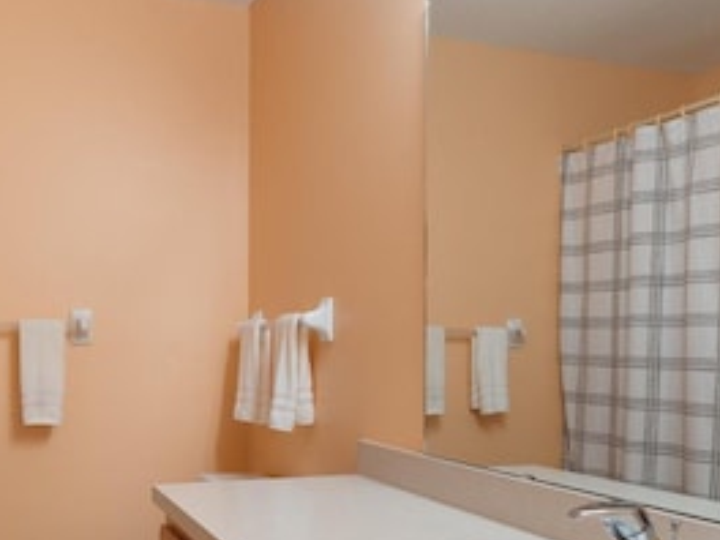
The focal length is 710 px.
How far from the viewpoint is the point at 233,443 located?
8.59 feet

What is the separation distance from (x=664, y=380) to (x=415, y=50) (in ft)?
3.23

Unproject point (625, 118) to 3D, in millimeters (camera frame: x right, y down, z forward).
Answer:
(415, -235, 1285)

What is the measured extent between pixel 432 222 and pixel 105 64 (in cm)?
152

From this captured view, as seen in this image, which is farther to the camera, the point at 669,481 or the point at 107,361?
the point at 107,361

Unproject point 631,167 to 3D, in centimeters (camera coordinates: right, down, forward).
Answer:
(42, -16, 128)

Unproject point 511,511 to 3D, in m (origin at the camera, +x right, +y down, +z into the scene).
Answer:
(0.27, 0.45, 1.32)

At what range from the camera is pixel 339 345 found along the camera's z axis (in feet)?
6.68

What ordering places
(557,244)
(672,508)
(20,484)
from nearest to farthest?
(672,508) < (557,244) < (20,484)

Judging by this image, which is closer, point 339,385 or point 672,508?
point 672,508

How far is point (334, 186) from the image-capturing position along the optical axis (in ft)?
7.01

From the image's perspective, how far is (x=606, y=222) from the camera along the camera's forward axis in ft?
4.32

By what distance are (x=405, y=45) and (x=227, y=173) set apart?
1.09m

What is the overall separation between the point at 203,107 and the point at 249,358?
1.00 meters

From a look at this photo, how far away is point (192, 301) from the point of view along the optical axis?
2.60 m

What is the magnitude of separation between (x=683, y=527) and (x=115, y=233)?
203 centimetres

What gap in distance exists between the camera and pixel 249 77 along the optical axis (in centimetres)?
281

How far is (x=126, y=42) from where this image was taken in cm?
259

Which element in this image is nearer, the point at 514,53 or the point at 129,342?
the point at 514,53

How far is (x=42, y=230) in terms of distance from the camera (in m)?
2.37

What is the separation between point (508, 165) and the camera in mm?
1520

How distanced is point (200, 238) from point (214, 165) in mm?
286

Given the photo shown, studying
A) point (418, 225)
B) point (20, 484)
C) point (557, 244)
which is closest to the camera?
point (557, 244)
